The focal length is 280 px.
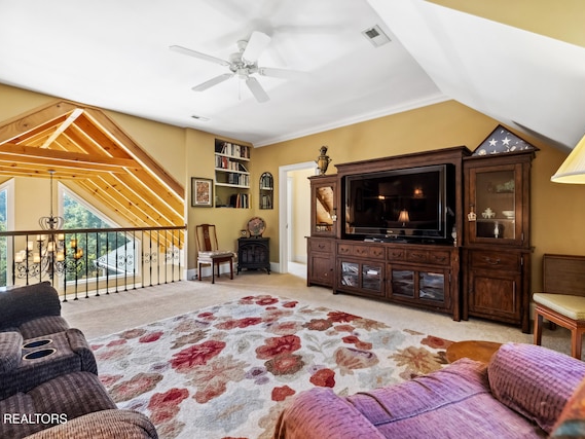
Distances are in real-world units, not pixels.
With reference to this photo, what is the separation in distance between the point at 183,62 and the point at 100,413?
299 centimetres

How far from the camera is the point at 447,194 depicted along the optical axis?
3.10 m

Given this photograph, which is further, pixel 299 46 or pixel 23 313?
pixel 299 46

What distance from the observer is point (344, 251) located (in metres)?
3.86

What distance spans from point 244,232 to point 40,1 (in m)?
4.19

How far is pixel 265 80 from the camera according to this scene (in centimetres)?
319

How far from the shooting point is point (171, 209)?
5761 mm

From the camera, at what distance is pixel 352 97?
3557mm

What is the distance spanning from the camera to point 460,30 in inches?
60.9

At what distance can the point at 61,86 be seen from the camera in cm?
345

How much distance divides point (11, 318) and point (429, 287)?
11.4 feet

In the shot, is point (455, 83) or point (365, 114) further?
point (365, 114)

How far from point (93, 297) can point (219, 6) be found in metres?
3.90

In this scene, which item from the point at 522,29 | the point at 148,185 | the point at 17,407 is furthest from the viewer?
the point at 148,185

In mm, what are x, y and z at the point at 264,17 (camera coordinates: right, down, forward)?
(-209, -1546, 2177)

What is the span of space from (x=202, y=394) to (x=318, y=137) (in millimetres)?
4117

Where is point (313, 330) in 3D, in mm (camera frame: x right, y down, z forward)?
(196, 1038, 2631)

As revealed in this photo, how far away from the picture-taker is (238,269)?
5412 millimetres

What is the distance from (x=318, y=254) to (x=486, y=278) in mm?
2162

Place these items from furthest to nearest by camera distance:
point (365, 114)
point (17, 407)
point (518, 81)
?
point (365, 114)
point (518, 81)
point (17, 407)

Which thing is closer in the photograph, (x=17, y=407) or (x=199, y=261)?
(x=17, y=407)

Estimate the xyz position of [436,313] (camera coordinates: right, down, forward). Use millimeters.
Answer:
(1620, 1051, 3105)

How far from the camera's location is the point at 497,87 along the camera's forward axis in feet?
6.80
